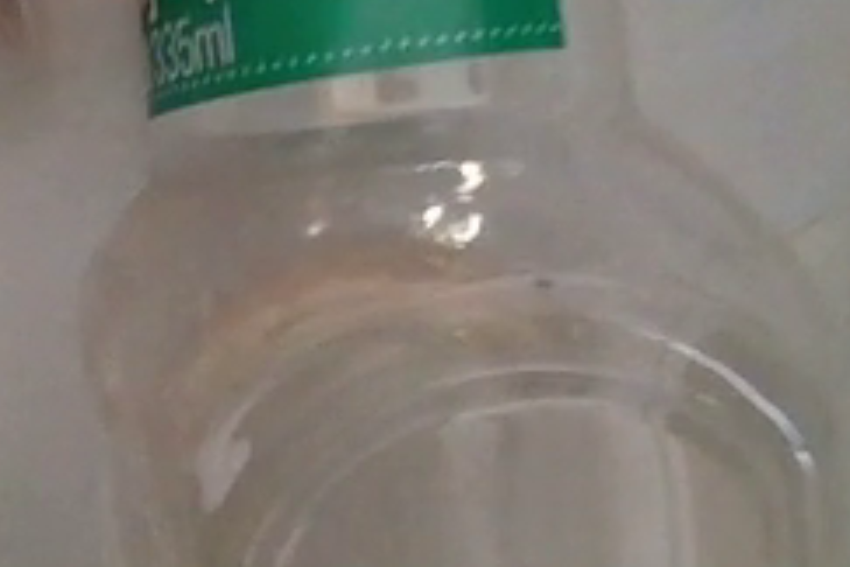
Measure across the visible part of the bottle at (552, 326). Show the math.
Physical span ≈ 7.8 cm
Edges: (95, 375), (808, 300)
Span in the image = √((808 − 95)² + (375 − 300)²) = 717 px
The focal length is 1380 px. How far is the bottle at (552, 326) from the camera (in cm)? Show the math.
Distance = focal length × physical span ÷ span in the image = 1380 × 7.8 ÷ 717 = 15.0 cm
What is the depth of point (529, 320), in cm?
13.4
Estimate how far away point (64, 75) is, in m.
0.142
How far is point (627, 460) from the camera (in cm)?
13.8
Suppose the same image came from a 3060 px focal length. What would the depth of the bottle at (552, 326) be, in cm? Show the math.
Distance = focal length × physical span ÷ span in the image = 3060 × 7.8 ÷ 717 = 33.3 cm
